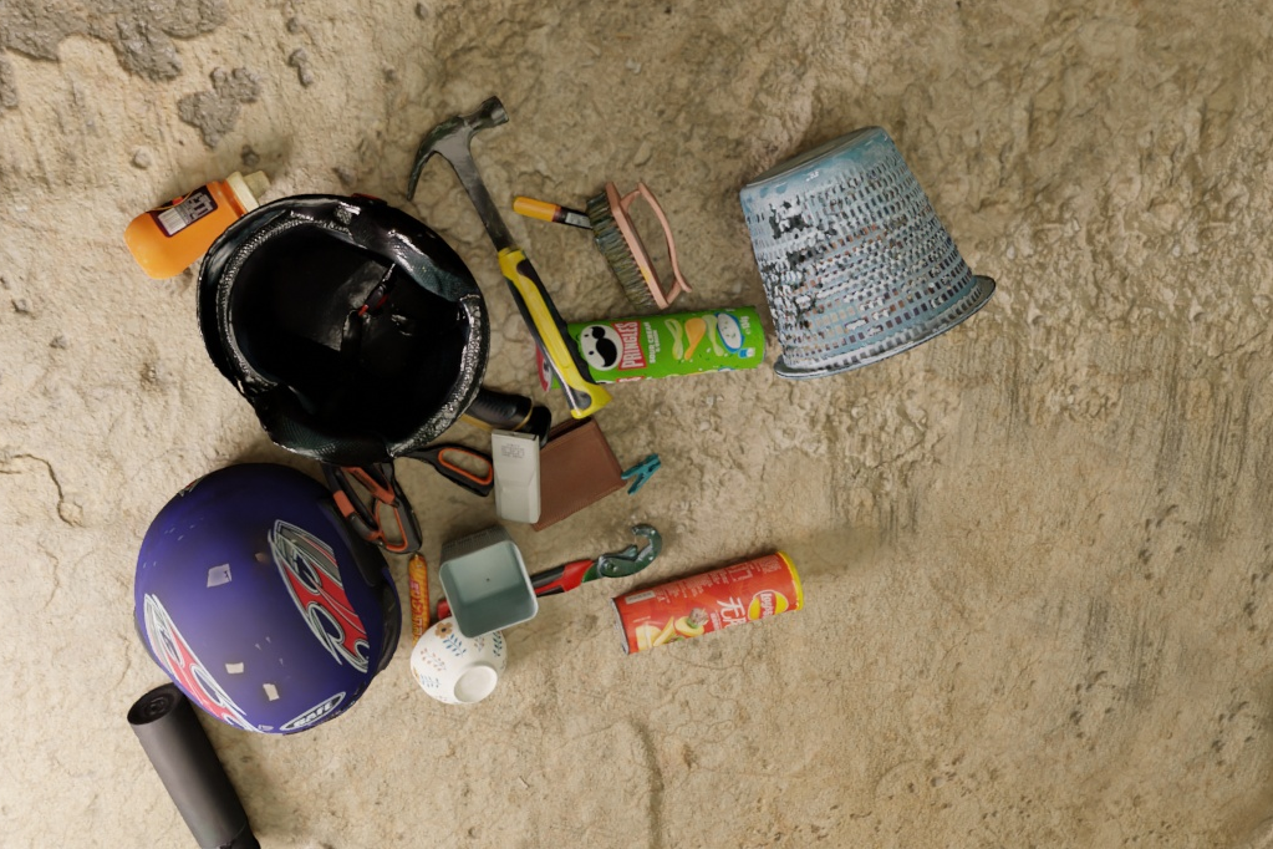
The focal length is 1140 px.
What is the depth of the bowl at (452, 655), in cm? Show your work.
Edge pixels: (409, 658), (506, 658)
Actual size parallel to the image plane ~ 11.1 cm
Apparent size = 506 - 409 = 97 px
Distance = focal length * actual size / apparent size = 1140 * 11.1 / 97 = 130.5 cm
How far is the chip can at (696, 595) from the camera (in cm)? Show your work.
Edge pixels: (620, 625), (798, 577)
Actual size parallel to the image plane ~ 21.5 cm
Apparent size = sqrt((798 - 620)**2 + (625 - 577)**2) = 184 px
Distance = focal length * actual size / apparent size = 1140 * 21.5 / 184 = 133.2 cm
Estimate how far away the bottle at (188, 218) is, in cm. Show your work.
Edge pixels: (129, 252), (270, 182)
Actual size parallel to the image plane ~ 15.2 cm
Apparent size = sqrt((270 - 129)**2 + (252 - 182)**2) = 157 px
Distance = focal length * actual size / apparent size = 1140 * 15.2 / 157 = 110.4 cm
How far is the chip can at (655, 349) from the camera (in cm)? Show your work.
Edge pixels: (581, 353), (764, 333)
Actual size parallel to the image plane ~ 19.6 cm
Apparent size = sqrt((764 - 581)**2 + (353 - 333)**2) = 184 px
Distance = focal length * actual size / apparent size = 1140 * 19.6 / 184 = 121.4 cm
